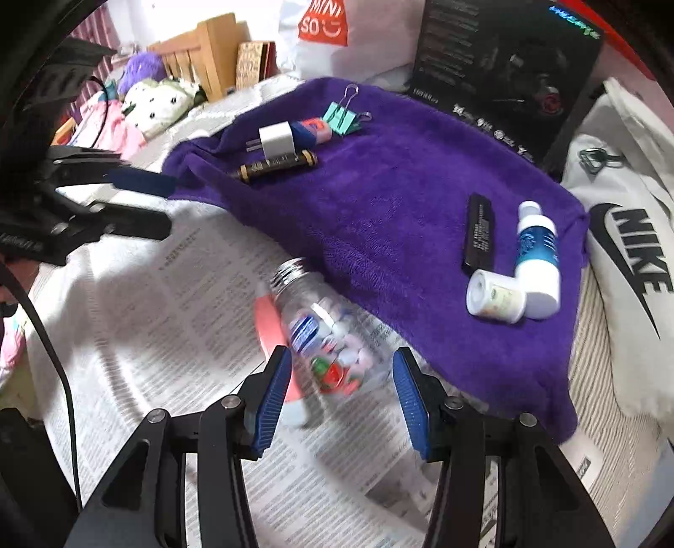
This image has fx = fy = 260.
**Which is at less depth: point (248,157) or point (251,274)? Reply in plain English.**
In the comparison between point (248,157) and point (251,274), the closer to the camera is point (251,274).

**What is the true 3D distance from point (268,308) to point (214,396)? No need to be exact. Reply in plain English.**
The estimated distance from point (214,396) to point (268,308) is 0.07m.

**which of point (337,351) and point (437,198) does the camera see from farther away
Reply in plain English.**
Of point (337,351) and point (437,198), the one farther from the camera is point (437,198).

